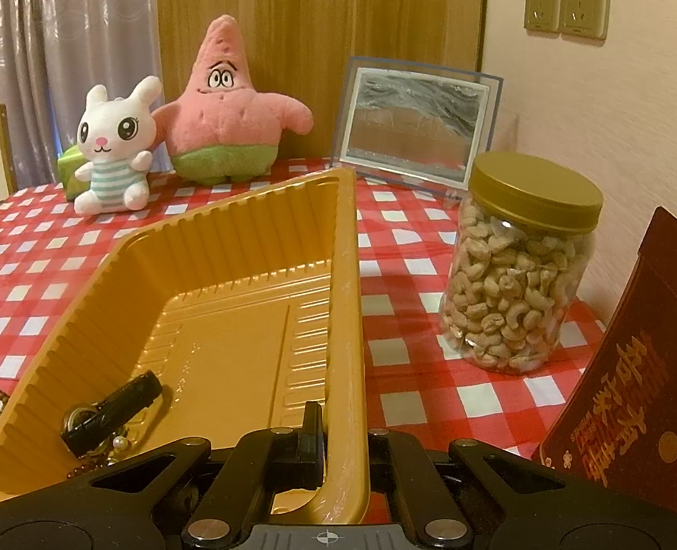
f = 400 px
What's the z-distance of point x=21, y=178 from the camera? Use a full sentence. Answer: Looking through the camera, point x=21, y=178 is about 51.3in away.
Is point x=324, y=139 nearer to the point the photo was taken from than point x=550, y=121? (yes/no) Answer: No.
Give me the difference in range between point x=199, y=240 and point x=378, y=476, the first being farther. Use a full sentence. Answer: In this image, point x=199, y=240 is behind point x=378, y=476 by roughly 7.8in.
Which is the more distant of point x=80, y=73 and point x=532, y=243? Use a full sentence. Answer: Seen from the camera, of point x=80, y=73 and point x=532, y=243 the further one is point x=80, y=73.
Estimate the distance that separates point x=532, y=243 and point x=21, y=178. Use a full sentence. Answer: The distance of point x=532, y=243 from point x=21, y=178 is about 73.5in.
